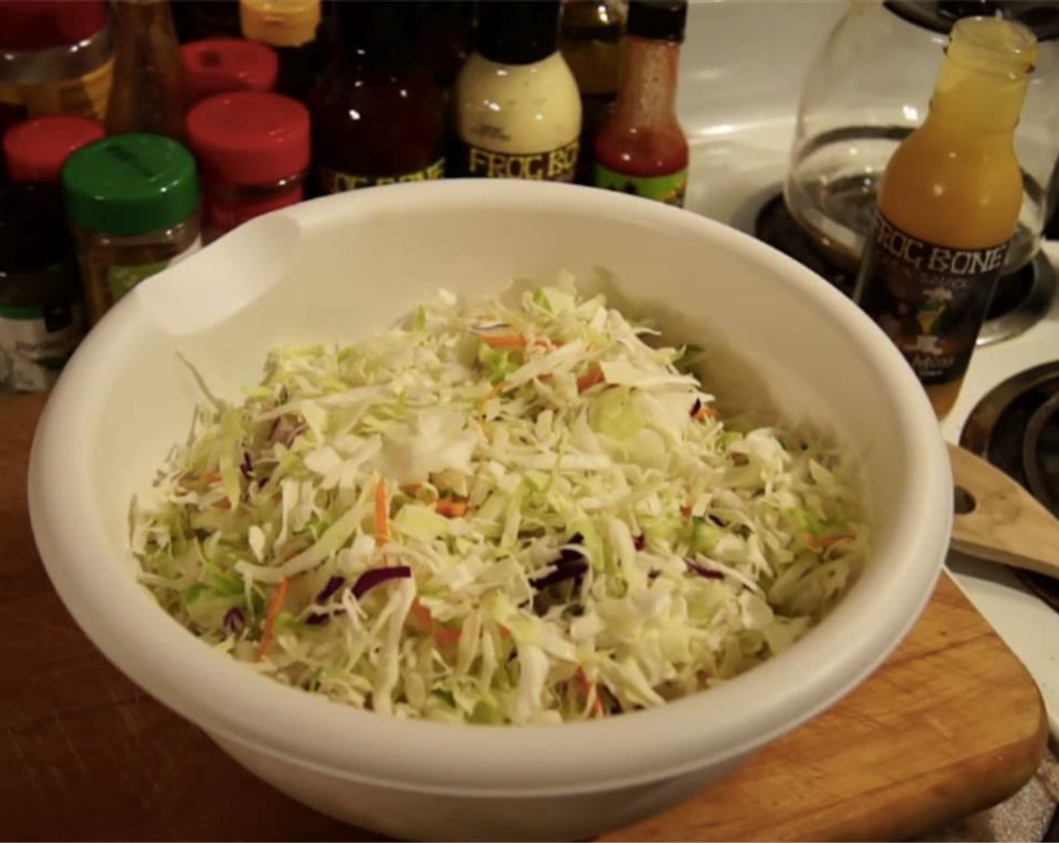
[request] What depth does the camera see the green lid spice jar located at (130, 211) at? Answer in centimeters. No need to be exact.
[reply] The z-distance from the camera to the green lid spice jar located at (130, 211) is 75 cm.
[request] Quick one: depth of the red cap spice jar located at (248, 156)? Answer in centimeters. No need to be exact.
[reply] Looking through the camera, the red cap spice jar located at (248, 156) is about 77 cm away.
[request] Tell me how far into the scene the shredded carrot located at (272, 617) sits, measured from the camera. Answer in centimeters. No need to be exact.
[reply] The shredded carrot located at (272, 617) has a depth from the camera of 64 cm.
